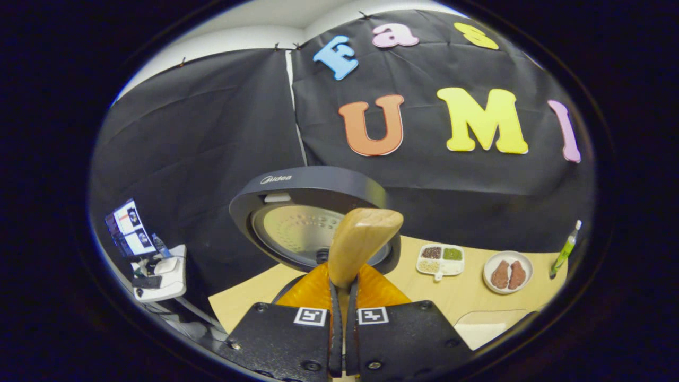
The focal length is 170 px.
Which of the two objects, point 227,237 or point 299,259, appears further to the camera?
point 227,237

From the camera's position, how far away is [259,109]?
739 millimetres

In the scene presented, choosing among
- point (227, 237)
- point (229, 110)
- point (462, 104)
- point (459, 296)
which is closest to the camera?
point (459, 296)

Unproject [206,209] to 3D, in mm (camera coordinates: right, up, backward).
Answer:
(-872, -108, -844)

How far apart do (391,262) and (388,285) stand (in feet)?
0.42

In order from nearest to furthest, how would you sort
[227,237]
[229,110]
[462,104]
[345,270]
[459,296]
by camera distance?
[345,270] < [459,296] < [462,104] < [229,110] < [227,237]

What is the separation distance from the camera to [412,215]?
0.71 metres

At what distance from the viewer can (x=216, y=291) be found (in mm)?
857

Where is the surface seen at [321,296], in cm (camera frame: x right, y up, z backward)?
(-1.1, -7.0, -8.5)

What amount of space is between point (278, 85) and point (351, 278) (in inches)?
44.33

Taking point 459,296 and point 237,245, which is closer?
point 459,296

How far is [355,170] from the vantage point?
816 millimetres

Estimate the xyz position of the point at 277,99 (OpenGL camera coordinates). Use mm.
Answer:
(-367, 634, -801)

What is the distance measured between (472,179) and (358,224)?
2.219ft

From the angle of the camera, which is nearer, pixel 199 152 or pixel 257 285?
pixel 257 285

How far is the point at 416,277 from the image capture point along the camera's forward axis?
0.43 metres

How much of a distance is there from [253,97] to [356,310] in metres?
1.03

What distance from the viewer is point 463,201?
21.95 inches

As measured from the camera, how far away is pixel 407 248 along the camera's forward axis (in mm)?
581

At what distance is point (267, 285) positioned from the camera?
1.517 feet

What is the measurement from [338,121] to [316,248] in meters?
0.72

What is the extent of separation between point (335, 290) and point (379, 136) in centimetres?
72.0

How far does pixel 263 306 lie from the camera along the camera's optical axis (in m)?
0.06
